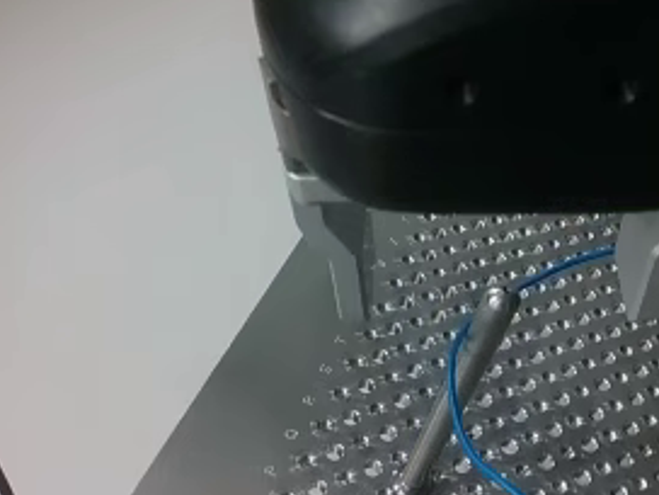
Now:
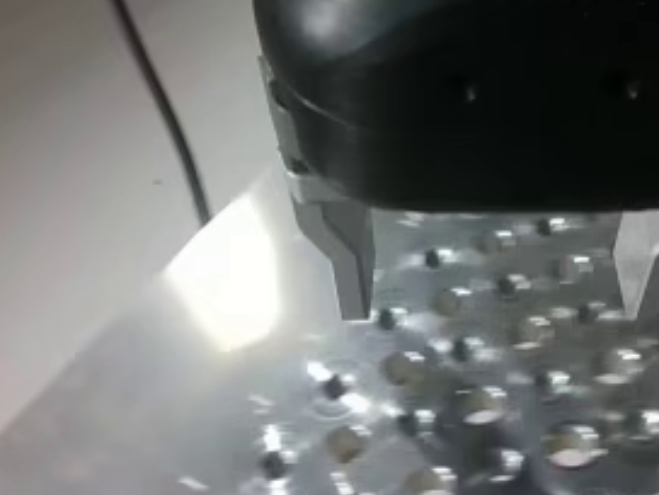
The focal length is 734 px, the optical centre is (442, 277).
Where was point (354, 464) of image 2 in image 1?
out of view
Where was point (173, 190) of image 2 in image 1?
out of view
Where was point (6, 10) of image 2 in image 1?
out of view
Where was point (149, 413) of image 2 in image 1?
out of view
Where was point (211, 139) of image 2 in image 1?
out of view
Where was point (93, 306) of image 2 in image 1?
out of view
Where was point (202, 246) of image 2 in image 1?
out of view
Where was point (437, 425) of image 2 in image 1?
out of view
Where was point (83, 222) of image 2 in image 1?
out of view
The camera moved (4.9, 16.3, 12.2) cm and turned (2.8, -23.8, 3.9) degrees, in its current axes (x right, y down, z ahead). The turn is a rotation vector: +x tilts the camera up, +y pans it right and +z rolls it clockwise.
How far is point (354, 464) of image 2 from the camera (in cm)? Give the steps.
In image 1: out of view, so can't triangulate
Estimated depth ≈ 14.6 cm
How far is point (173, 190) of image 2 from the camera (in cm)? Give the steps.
In image 1: out of view, so can't triangulate
Estimated depth ≈ 129.6 cm
